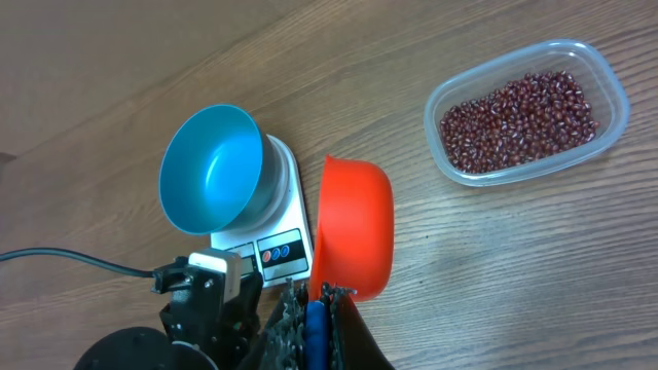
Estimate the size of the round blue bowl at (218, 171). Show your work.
Real span ≈ 16.4 cm
Edge pixels: (217, 105), (217, 230)
Span in pixels = 230 - 105 = 125 px
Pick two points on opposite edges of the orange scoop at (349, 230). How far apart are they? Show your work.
Real span ≈ 2.8 cm
Edge pixels: (318, 227), (393, 236)
Span in pixels = √((393 - 318)² + (236 - 227)²) = 76 px
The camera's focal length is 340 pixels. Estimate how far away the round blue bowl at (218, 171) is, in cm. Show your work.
Depth = focal length × real span / span in pixels = 340 × 16.4 / 125 = 44.6 cm
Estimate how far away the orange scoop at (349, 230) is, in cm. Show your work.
Depth = focal length × real span / span in pixels = 340 × 2.8 / 76 = 12.5 cm
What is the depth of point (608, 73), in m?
0.284
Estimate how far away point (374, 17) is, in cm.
49.2
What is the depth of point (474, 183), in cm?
31.5
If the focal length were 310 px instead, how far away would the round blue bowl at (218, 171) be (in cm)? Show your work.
Depth = focal length × real span / span in pixels = 310 × 16.4 / 125 = 40.7 cm
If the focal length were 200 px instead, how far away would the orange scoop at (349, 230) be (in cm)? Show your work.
Depth = focal length × real span / span in pixels = 200 × 2.8 / 76 = 7.4 cm
